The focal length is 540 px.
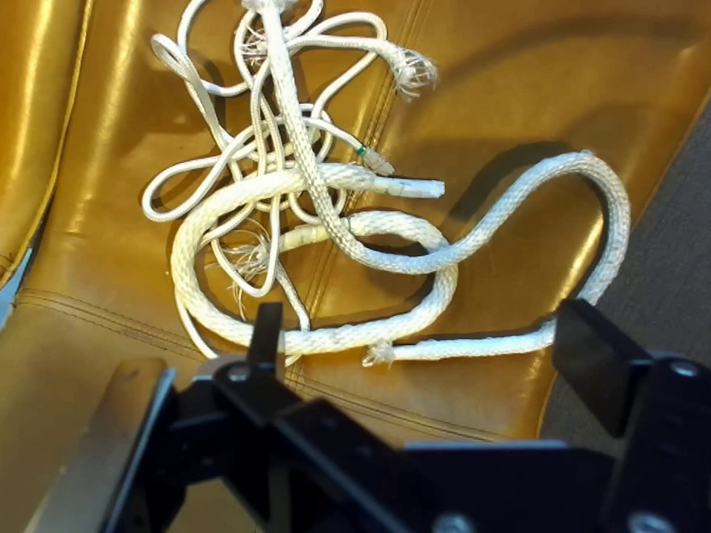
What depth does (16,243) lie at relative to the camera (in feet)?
1.250

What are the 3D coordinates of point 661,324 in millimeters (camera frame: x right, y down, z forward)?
(736, 140, 1350)

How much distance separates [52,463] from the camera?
0.288 meters

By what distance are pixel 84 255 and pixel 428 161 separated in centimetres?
26.8

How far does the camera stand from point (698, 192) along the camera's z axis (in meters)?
1.277

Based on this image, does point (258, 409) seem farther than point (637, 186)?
No

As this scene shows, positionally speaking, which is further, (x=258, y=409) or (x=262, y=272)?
(x=262, y=272)

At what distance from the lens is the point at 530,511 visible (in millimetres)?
81

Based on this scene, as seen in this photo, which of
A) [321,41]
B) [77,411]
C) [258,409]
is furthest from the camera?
[321,41]

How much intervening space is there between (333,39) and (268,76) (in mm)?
54

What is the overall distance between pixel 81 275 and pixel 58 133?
10.5cm

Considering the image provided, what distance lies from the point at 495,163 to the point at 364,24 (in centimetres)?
14.1

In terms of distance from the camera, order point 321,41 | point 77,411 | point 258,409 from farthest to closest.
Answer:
point 321,41, point 77,411, point 258,409

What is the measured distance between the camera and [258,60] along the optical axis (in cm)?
38.5

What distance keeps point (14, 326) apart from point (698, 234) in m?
1.395

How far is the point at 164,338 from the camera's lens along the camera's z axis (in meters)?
0.401

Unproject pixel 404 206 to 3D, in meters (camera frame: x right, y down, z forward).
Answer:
(0.038, -0.046, 0.423)

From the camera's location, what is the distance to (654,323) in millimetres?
1348

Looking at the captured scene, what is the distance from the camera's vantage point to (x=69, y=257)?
1.294ft

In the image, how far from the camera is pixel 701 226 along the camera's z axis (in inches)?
51.04

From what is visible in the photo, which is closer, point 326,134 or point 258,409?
point 258,409

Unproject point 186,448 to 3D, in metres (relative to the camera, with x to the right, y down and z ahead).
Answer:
(-0.035, 0.037, 0.109)

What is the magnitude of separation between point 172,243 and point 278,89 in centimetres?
14.0
